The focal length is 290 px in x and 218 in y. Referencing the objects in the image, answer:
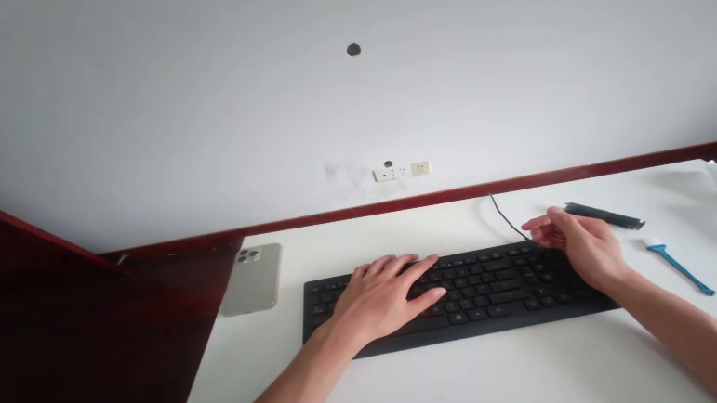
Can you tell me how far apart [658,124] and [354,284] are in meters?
1.806

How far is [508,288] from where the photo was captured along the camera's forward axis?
1.080 ft

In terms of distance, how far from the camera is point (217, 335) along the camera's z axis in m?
0.405

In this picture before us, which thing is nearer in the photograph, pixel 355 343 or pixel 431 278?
pixel 355 343

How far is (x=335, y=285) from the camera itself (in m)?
0.405

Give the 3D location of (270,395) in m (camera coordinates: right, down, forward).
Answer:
(-0.085, 0.246, 0.260)

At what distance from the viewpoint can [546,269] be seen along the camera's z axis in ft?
1.113

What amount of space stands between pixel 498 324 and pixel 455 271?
102 millimetres

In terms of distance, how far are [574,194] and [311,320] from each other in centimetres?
50.0

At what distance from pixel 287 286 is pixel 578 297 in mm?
405

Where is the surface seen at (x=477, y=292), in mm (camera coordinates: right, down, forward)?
(152, 155, 333)

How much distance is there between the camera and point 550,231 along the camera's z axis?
342 millimetres

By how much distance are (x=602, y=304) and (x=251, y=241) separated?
0.575 meters

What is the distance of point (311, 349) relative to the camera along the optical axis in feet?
0.941

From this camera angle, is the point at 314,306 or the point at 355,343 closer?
the point at 355,343

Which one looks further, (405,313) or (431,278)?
(431,278)

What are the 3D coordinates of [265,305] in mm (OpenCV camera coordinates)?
(-136, 205, 428)

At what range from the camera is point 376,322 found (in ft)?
0.979

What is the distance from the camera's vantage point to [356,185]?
1.413 meters

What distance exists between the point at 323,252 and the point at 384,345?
0.748 ft

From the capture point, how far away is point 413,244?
467mm
